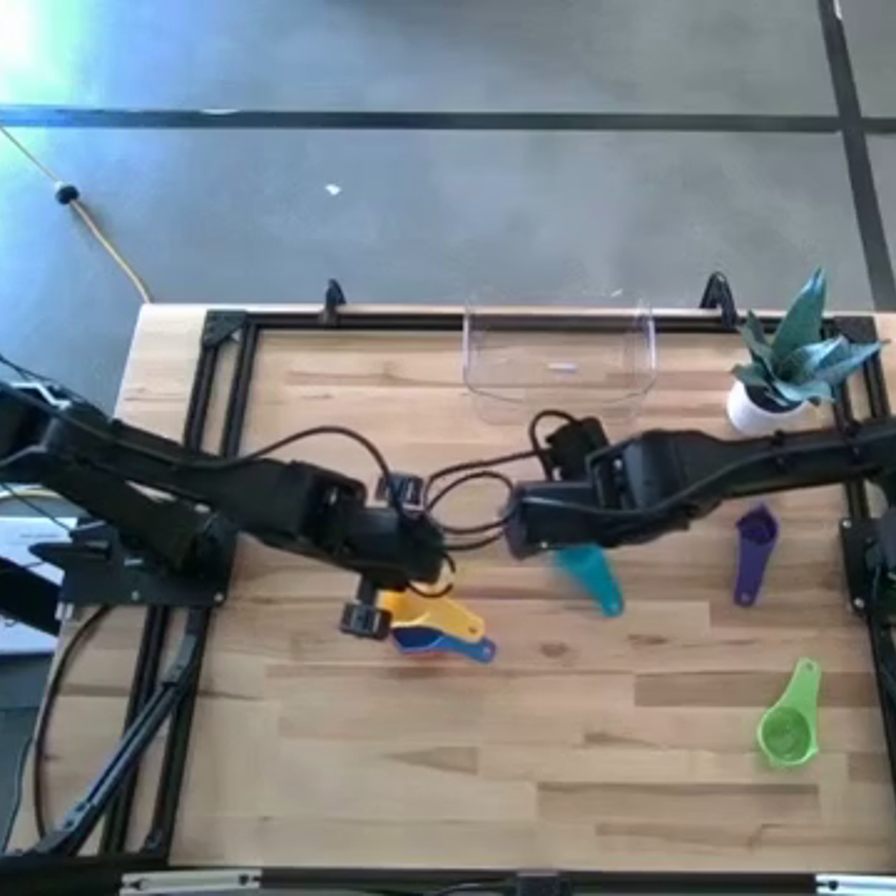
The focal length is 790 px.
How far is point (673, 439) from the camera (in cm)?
62.7
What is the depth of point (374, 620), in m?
0.832
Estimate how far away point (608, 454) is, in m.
0.662
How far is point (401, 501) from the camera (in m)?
0.866
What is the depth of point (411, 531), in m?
0.736
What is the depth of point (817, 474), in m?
0.624
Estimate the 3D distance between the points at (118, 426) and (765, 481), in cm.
53.7
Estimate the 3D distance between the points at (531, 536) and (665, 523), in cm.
11.1
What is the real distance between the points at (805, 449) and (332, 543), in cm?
41.8
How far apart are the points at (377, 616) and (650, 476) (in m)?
0.367
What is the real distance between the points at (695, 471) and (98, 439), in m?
0.492
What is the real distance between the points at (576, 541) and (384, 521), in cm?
18.0
